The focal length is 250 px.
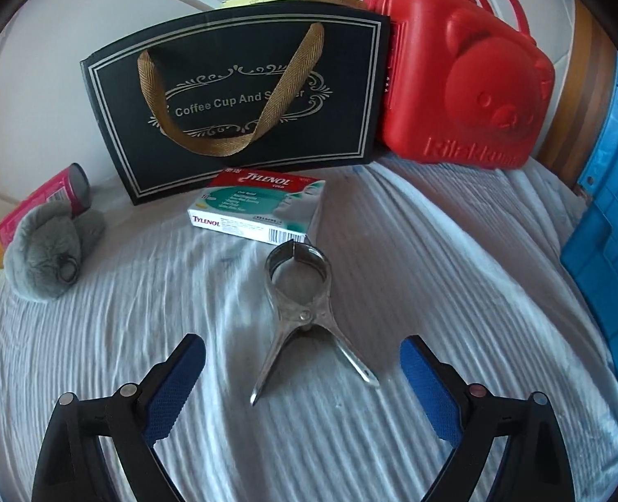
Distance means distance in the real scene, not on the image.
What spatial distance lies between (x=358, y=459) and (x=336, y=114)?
28.0 cm

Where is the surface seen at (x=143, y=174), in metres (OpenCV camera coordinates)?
(-0.169, -0.081, 0.213)

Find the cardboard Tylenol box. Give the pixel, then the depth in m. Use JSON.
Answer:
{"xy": [259, 212], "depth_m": 0.197}

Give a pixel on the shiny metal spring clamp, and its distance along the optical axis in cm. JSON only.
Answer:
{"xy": [304, 309], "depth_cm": 14.5}

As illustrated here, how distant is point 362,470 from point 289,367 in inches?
3.12

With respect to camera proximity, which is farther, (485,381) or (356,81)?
(356,81)

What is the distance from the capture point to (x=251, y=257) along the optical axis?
7.55 inches

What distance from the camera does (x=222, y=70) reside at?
16.3 centimetres

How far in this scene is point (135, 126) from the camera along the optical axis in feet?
0.565

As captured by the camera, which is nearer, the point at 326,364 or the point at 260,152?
the point at 326,364

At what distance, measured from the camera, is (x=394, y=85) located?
206mm

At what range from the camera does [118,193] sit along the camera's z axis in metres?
0.251

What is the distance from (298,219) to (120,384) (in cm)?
18.3

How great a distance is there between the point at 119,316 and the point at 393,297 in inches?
8.29

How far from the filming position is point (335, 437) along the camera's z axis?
4.49 inches

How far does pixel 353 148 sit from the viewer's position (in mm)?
262

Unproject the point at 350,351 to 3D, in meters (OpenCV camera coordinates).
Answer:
(0.024, 0.057, 0.136)

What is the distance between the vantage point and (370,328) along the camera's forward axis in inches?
6.24
